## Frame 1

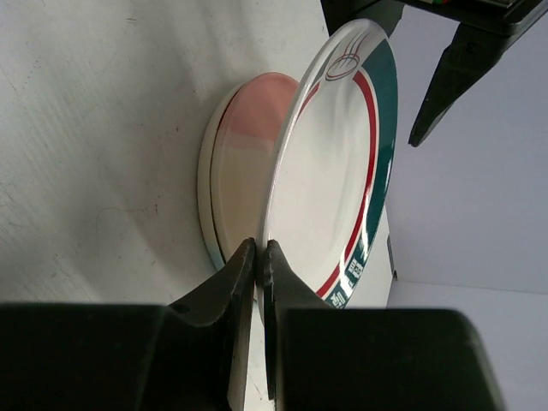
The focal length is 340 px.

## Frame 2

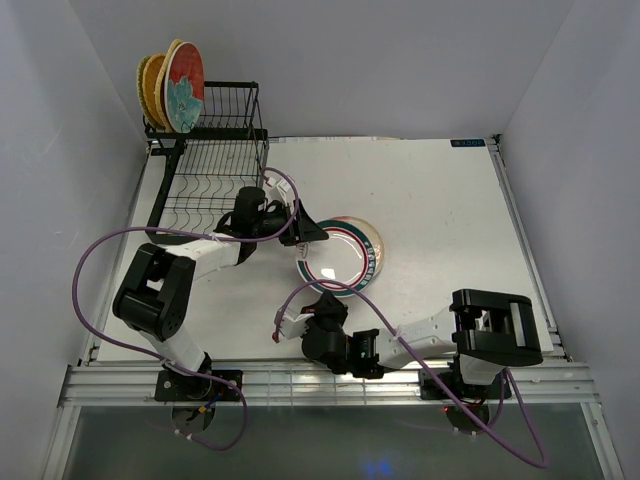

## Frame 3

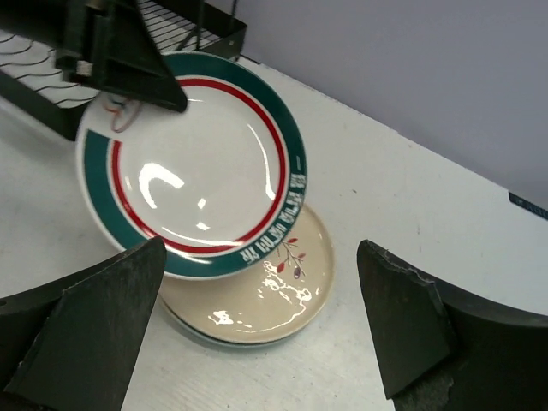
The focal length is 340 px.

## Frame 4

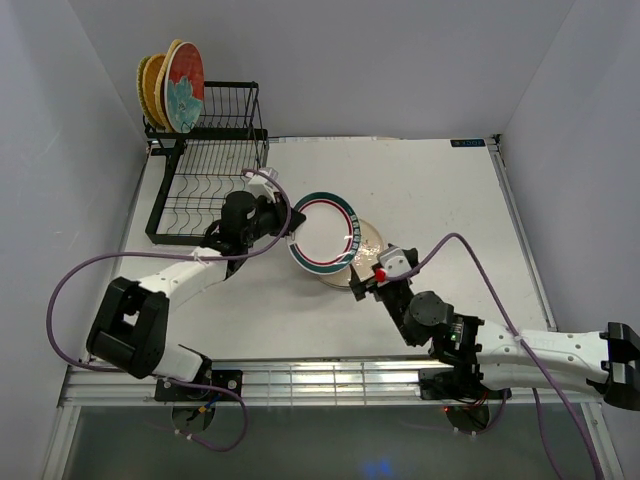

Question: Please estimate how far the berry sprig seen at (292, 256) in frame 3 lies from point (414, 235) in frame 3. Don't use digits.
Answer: Twenty-two centimetres.

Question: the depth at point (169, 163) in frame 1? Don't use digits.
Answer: Twenty-two centimetres.

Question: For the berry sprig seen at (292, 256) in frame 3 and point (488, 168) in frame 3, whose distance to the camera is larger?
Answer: Point (488, 168) in frame 3.

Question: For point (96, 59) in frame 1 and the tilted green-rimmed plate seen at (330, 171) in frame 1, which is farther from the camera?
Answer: The tilted green-rimmed plate seen at (330, 171) in frame 1.

